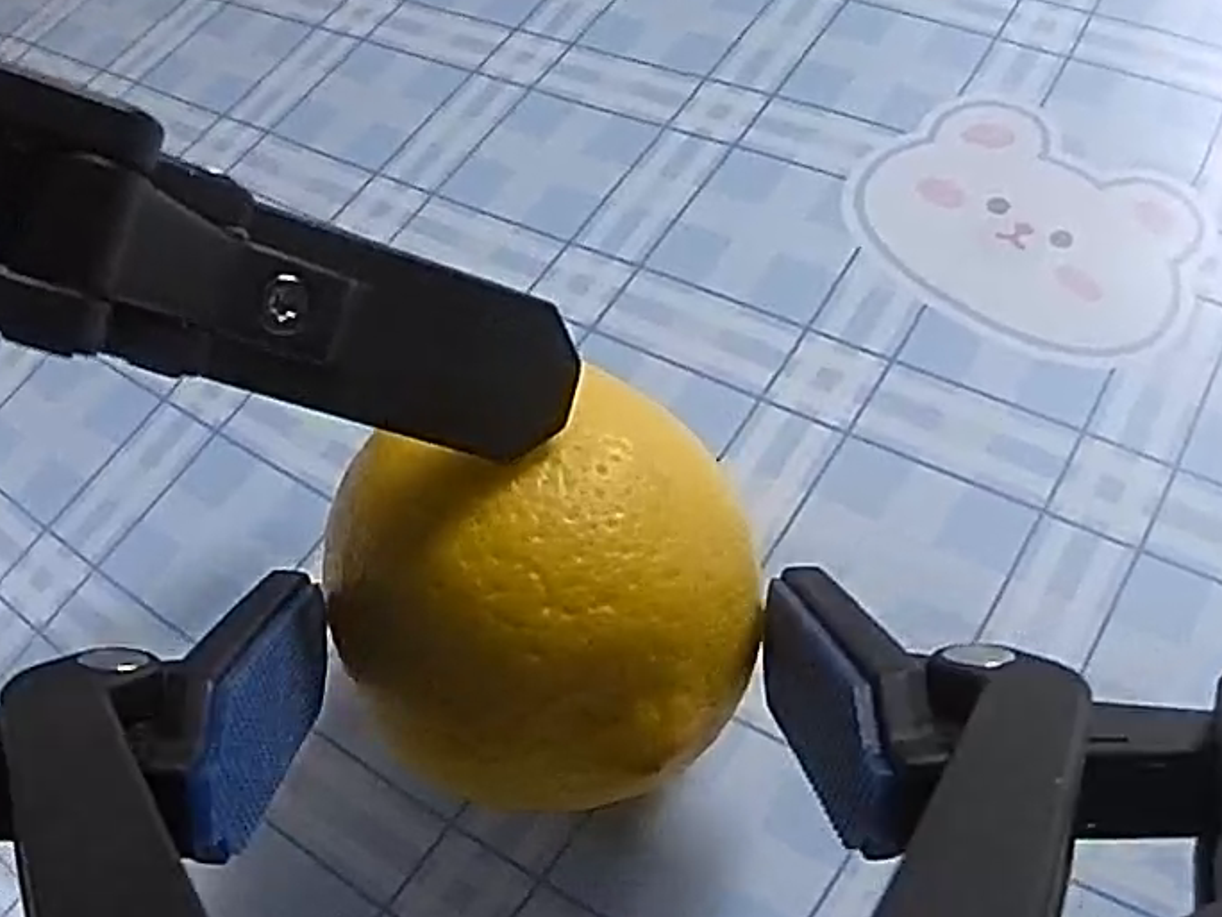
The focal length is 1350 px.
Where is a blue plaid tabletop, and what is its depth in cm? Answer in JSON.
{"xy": [904, 22], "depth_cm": 26.8}
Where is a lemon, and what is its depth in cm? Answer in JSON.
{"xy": [547, 612], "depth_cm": 12.5}
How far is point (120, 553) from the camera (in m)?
0.223
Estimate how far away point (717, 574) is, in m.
0.132
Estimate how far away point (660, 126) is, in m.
0.264
